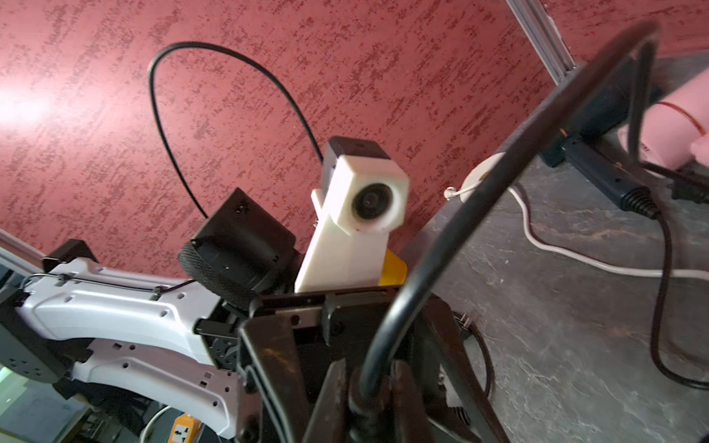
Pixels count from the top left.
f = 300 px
How much distance separates the camera from the surface at (488,282)? Answer in a sentence. It's roughly 42.1 cm from the lens.
How far into the scene is the surface at (106,346), counting from the camera? Answer in a sentence. I'd say 35.7 cm.
Tell me the distance between the camera and the surface at (360,412). Tell me briefly. Looks like 6.9 cm.
Which is more close to camera, the surface at (570,430) or the surface at (558,188)? Answer in a sentence. The surface at (570,430) is nearer the lens.
